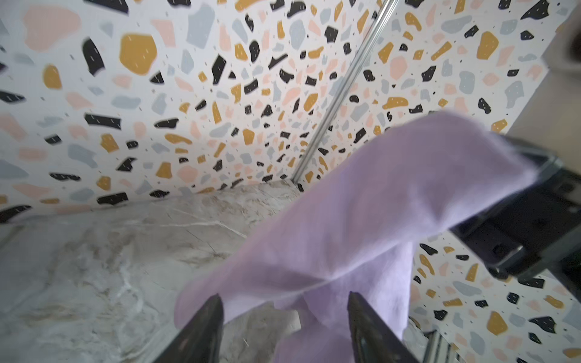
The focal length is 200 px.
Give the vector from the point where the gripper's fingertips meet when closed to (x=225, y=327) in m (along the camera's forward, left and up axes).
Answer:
(0.317, 0.123, -0.206)

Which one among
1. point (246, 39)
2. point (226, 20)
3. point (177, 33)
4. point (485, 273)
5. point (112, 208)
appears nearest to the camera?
point (177, 33)

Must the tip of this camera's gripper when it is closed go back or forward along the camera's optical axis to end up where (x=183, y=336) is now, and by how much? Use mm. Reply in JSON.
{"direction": "back", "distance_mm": 25}

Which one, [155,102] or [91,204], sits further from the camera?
[91,204]

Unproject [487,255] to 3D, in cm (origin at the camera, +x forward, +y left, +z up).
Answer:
(12.9, -12.7, -3.8)

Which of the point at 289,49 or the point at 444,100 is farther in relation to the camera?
the point at 444,100

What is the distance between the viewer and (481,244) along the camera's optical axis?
0.438 feet

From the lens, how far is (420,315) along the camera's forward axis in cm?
70.3

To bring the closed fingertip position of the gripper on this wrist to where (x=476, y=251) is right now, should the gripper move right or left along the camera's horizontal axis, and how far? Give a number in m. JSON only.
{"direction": "right", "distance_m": 0.126}

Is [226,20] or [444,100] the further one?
[444,100]

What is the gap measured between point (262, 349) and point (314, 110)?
689 millimetres

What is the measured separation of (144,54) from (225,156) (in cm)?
30.7

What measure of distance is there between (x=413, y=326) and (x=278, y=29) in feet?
2.88

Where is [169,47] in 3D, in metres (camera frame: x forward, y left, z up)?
(0.374, 0.217, 0.248)

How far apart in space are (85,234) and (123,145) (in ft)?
0.61

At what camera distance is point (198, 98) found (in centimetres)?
46.8

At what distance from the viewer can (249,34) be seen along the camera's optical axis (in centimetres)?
44.7

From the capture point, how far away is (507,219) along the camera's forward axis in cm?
13.3

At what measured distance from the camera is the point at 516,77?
1.660 ft

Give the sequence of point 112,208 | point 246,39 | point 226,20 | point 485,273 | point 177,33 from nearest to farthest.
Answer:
point 177,33
point 226,20
point 246,39
point 112,208
point 485,273

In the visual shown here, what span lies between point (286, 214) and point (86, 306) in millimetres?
441

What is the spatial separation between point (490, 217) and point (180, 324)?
0.688 ft

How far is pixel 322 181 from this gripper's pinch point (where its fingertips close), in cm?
6.4

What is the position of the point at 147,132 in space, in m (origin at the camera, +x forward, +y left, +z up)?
(0.446, 0.306, 0.120)

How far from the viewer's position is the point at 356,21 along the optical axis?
607 mm

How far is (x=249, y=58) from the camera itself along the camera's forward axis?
0.48 meters

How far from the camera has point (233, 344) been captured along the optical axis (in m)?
0.40
